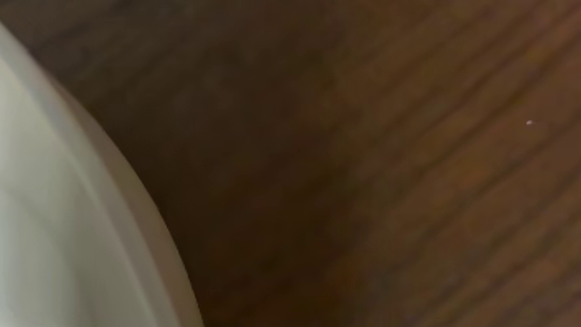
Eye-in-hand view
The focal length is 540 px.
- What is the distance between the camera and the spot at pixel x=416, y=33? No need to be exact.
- That's 12 centimeters.
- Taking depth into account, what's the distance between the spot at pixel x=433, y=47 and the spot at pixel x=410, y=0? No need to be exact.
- I get 1 centimeter.
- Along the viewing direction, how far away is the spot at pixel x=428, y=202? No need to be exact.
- 12 centimeters.
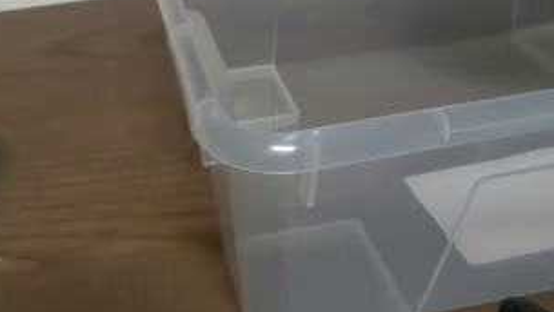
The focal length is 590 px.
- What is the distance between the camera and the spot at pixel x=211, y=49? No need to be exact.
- That's 22 centimeters.
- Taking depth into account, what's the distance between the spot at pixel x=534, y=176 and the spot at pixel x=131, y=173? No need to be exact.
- I get 23 centimeters.
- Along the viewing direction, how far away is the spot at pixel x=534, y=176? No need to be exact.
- 23 centimeters.
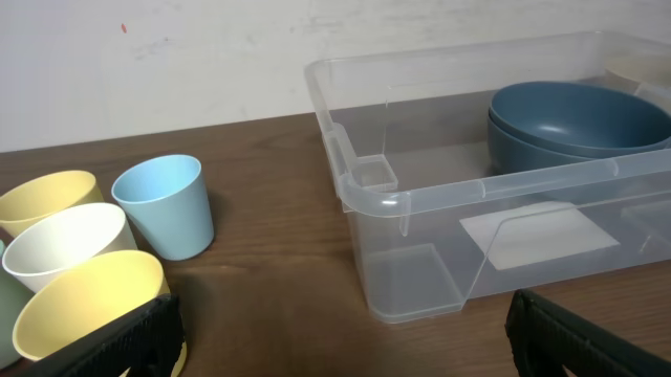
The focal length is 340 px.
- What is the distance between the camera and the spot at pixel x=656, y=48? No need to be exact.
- That's 36 centimeters.
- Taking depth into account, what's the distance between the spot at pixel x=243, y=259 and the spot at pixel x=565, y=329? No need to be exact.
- I get 30 centimeters.
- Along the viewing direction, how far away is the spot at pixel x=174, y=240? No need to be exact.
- 31 centimeters.
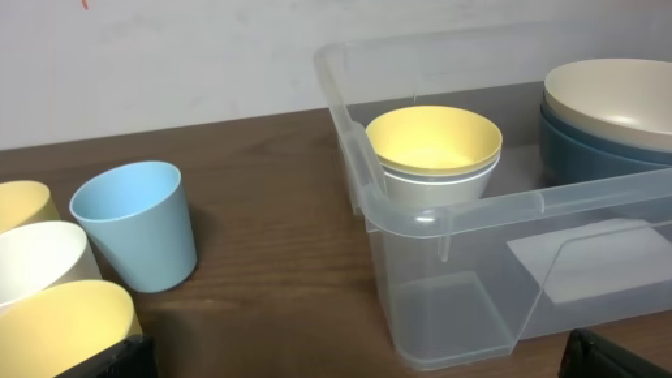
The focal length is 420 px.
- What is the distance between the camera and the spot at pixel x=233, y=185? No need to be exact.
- That's 46 centimeters.
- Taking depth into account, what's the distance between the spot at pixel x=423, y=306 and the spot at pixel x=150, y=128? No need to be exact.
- I get 51 centimeters.
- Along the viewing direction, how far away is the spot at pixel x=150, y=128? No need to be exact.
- 60 centimeters.
